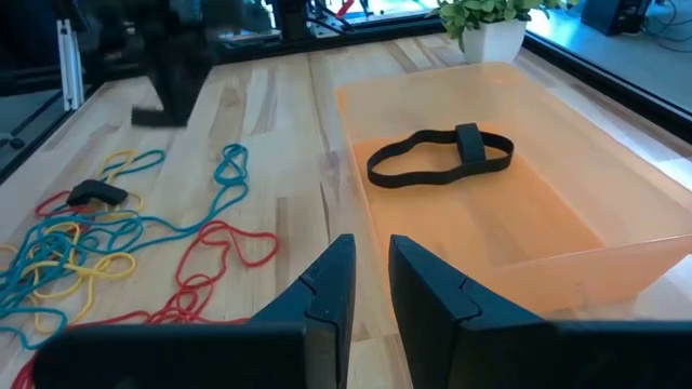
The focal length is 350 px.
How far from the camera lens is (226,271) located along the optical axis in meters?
0.275

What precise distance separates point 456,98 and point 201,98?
0.377m

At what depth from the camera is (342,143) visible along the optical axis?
40.0cm

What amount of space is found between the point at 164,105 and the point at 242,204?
134mm

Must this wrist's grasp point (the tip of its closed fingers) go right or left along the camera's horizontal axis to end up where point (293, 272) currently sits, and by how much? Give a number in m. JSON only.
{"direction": "left", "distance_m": 0.049}

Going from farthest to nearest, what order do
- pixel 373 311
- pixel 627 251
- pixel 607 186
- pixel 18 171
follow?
pixel 18 171 > pixel 607 186 > pixel 373 311 > pixel 627 251

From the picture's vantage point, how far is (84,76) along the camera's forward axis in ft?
1.966

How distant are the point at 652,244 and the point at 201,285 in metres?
0.284

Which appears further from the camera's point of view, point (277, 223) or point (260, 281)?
point (277, 223)

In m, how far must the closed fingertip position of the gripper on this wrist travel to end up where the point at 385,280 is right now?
0.150

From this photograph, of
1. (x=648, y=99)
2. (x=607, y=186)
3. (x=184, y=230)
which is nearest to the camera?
(x=607, y=186)

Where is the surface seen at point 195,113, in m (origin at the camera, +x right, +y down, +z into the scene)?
(-0.212, -0.111, 0.499)

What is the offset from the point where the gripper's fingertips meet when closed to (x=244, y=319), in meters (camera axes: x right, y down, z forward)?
(-0.079, 0.069, 0.132)

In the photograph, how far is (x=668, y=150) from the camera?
1.094ft

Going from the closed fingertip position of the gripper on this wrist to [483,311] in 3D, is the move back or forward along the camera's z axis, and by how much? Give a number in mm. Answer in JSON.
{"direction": "back", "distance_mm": 46}

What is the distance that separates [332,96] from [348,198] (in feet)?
0.729

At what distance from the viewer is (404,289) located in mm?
88

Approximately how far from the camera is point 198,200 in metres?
0.346

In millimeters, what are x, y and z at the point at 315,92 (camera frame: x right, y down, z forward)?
(-43, -146, 516)

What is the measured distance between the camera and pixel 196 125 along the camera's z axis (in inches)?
18.56

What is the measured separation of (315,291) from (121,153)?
453mm

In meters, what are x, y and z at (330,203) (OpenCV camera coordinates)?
(-0.013, 0.010, 0.324)

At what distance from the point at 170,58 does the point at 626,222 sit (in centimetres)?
40.6

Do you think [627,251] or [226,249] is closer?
[627,251]

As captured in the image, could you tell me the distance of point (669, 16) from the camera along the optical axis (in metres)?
2.972

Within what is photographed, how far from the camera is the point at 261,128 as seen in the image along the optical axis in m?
0.448

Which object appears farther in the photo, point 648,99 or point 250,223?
point 648,99
